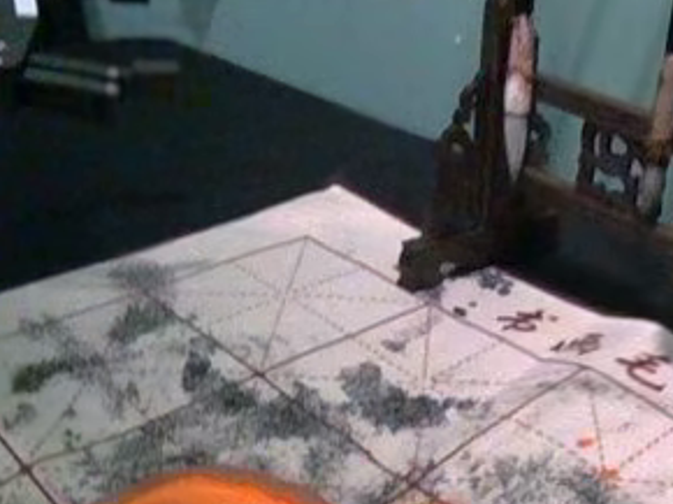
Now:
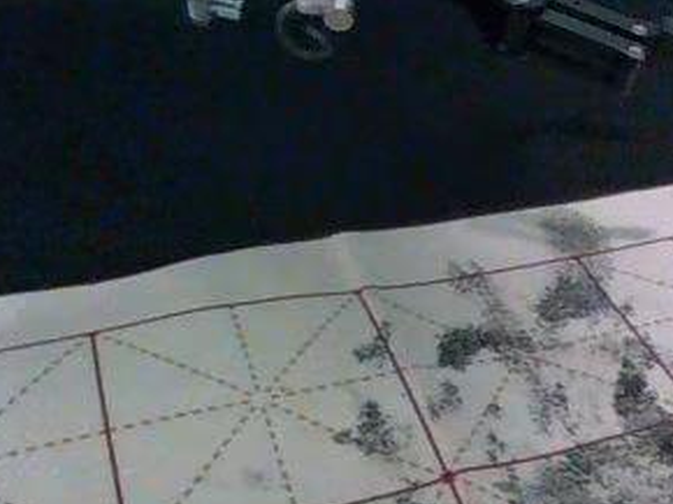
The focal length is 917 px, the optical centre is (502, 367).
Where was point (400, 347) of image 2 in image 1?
out of view
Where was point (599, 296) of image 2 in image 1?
[166, 314]
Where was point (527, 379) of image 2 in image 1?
[101, 385]
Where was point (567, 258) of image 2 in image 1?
[134, 294]
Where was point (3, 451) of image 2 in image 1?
out of view
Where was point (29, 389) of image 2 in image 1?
out of view
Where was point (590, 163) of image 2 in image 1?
[152, 222]
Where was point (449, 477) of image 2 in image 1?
[26, 469]
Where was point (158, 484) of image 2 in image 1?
out of view
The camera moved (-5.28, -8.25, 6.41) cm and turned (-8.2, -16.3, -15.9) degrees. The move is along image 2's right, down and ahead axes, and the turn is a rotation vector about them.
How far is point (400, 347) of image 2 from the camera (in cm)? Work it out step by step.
Same point in image 1: out of view, so can't triangulate
Depth by eye ~ 33.9 cm
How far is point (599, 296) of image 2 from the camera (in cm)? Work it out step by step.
Same point in image 1: (166, 314)
Lens distortion: small
With the camera's turn undone = (166, 314) rotated by (8.2, 16.3, 15.9) degrees = (477, 135)
Shift in y = 135 - 296 = -161 px
Pixels from centre = 135 - 367 = -232 px
Depth = (focal length * move down - pixels from centre * move ahead) / shift = (917 * (-8.25) - (-232) * 6.41) / (-161) = (-7565.25 - (-1487.12)) / (-161) = -6078.13 / (-161) = 37.8 cm
